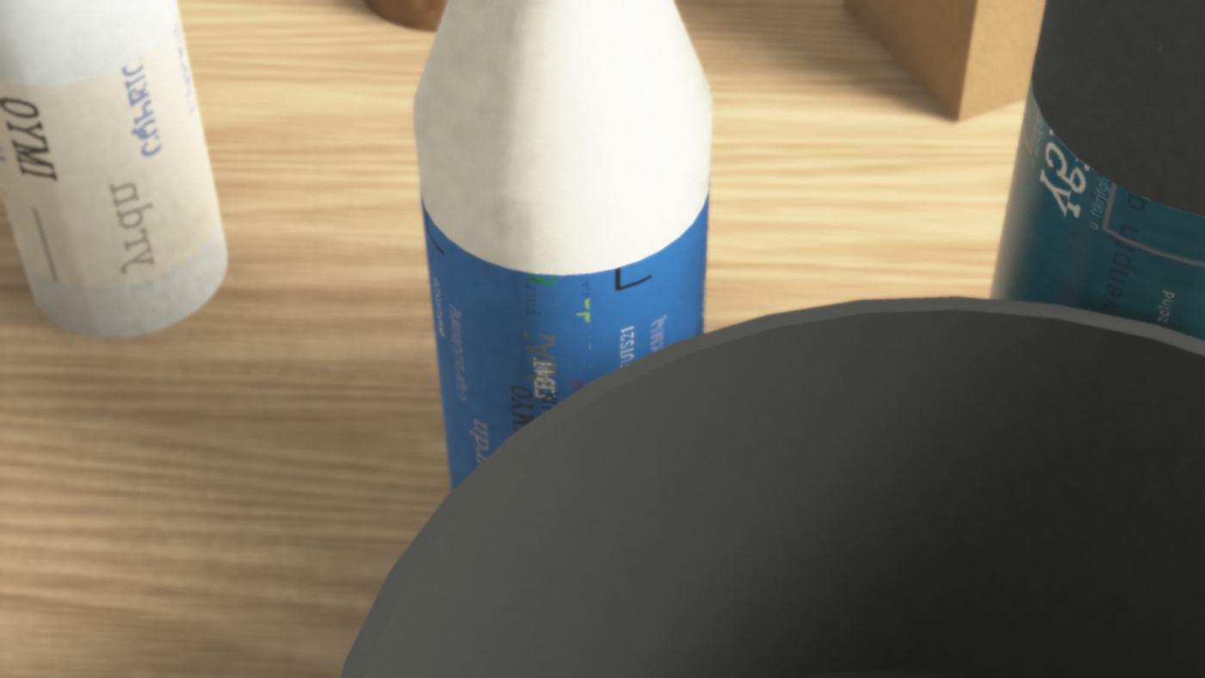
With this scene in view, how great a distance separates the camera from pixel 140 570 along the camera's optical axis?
1.228 feet

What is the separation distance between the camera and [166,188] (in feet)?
1.308

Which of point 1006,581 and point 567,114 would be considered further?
point 1006,581

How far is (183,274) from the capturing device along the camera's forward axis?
1.364 ft

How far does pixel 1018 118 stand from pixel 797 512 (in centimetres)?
18.7

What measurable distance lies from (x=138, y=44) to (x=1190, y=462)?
8.35 inches

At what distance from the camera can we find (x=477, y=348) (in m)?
0.319

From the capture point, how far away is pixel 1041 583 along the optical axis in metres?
0.327

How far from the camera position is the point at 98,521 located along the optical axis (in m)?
0.383

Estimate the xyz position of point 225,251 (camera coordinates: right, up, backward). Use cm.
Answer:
(-8.6, 2.0, -43.3)

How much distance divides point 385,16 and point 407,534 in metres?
0.172

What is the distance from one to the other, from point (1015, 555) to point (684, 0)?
0.741 feet

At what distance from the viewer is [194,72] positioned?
0.485 metres

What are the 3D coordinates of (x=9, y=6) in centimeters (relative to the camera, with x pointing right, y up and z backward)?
(-11.2, 6.3, -35.9)

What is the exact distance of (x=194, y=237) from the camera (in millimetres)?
414

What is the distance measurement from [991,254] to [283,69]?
0.604 feet

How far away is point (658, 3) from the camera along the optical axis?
28.6 cm

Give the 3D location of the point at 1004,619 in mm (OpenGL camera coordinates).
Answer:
(71, -50, -336)

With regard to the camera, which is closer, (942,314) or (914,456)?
(942,314)

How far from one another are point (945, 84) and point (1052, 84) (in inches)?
7.31

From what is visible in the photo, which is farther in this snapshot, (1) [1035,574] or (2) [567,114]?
(1) [1035,574]

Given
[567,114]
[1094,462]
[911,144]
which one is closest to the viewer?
[567,114]

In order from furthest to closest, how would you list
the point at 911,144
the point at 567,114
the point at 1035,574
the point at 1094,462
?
the point at 911,144 > the point at 1035,574 > the point at 1094,462 > the point at 567,114
